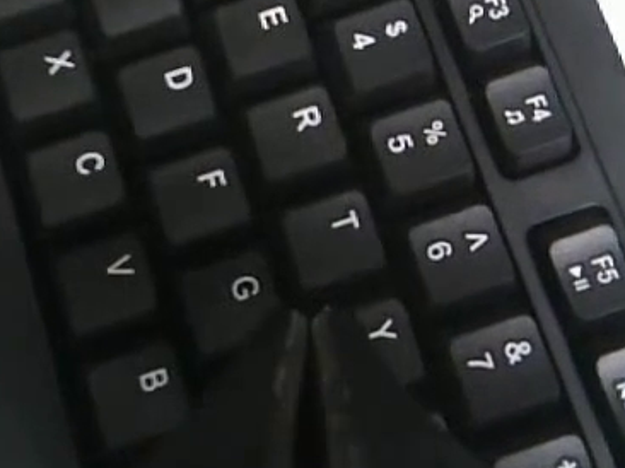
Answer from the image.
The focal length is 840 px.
hand lined up w/ the keyboard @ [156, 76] to within 3 centimeters?
No
how far ahead along the gripper direction is the keyboard
(Unit: cm) Roughly is fine.
4 centimeters
